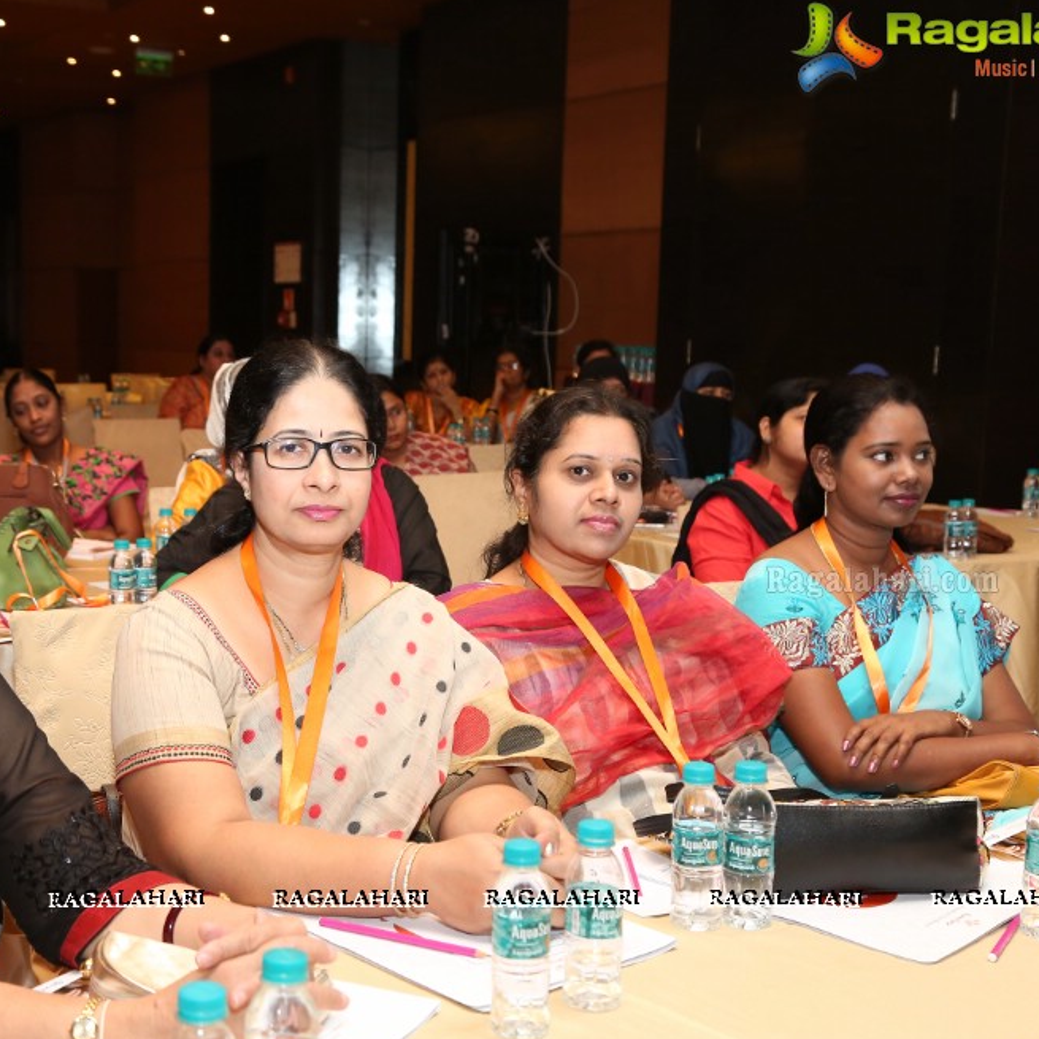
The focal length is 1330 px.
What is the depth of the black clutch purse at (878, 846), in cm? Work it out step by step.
Edge pixels: (775, 846), (981, 848)
True span parallel to the image plane ≈ 23.9 cm
Span in the image = √((981 - 775)² + (848 - 846)²) = 206 px
Distance = focal length × true span / span in the image = 1330 × 23.9 / 206 = 154.3 cm
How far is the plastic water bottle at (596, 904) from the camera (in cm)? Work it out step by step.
Edge pixels: (597, 818), (591, 1011)
True span parallel to the image plane ≈ 19.1 cm
Span in the image = √((597 - 591)² + (1011 - 818)²) = 193 px
Distance = focal length × true span / span in the image = 1330 × 19.1 / 193 = 131.6 cm
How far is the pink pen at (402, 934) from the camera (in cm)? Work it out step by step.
Edge pixels: (319, 919), (487, 953)
True span parallel to the image plane ≈ 18.8 cm
Span in the image = √((487 - 319)² + (953 - 919)²) = 171 px
Distance = focal length × true span / span in the image = 1330 × 18.8 / 171 = 146.2 cm
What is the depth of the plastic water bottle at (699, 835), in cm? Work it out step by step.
Edge pixels: (698, 760), (698, 930)
True span parallel to the image plane ≈ 19.3 cm
Span in the image = 930 - 760 = 170 px
Distance = focal length × true span / span in the image = 1330 × 19.3 / 170 = 151.0 cm
